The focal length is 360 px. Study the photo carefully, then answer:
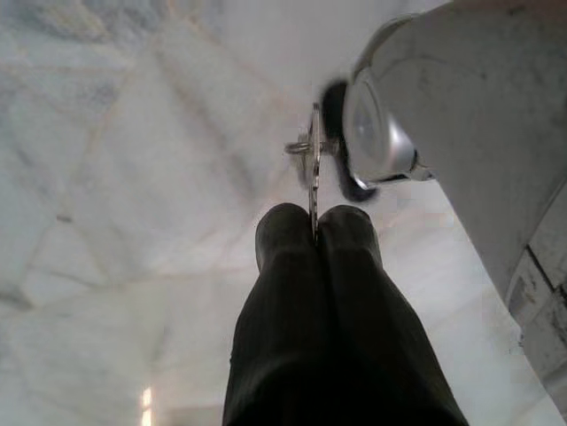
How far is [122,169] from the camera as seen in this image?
2.065ft

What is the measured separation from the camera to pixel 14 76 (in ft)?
1.970

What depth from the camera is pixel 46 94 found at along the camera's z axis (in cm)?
60.3

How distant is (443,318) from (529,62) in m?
0.670

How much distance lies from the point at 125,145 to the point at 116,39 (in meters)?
0.168

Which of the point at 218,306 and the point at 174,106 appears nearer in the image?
the point at 174,106

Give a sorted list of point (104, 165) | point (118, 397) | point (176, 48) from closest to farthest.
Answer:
point (176, 48), point (104, 165), point (118, 397)

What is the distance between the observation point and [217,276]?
2.230ft

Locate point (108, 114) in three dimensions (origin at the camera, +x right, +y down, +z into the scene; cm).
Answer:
(-30.1, -16.6, 60.2)

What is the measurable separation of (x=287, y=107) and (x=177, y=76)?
0.601ft

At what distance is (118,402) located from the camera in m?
0.846

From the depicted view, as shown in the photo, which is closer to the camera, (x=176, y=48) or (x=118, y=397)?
(x=176, y=48)

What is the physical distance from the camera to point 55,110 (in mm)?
610

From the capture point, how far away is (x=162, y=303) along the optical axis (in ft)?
2.346

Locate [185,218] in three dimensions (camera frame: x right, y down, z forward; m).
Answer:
(-0.183, 0.010, 0.648)

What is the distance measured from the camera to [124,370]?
81.1cm

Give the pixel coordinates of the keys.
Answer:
(312, 155)

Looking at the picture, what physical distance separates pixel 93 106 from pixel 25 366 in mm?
665
